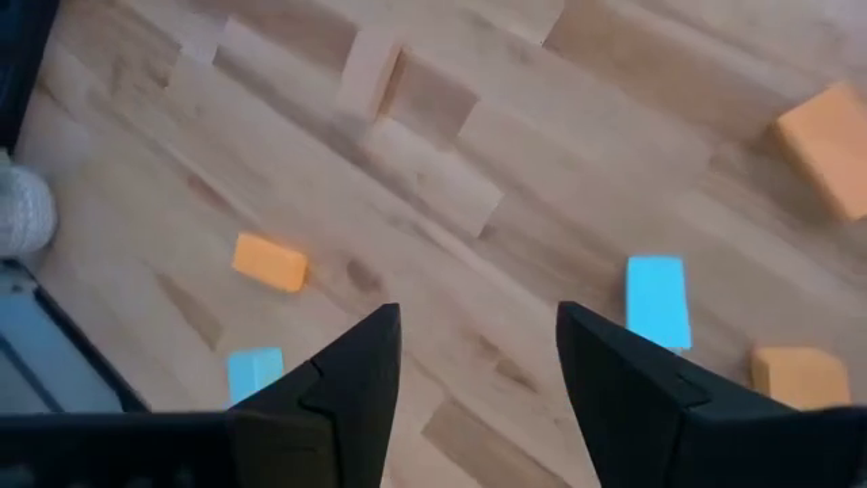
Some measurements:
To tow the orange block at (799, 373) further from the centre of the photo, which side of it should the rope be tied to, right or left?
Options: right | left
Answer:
right
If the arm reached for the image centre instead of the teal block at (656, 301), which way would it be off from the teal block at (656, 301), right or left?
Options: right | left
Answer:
left
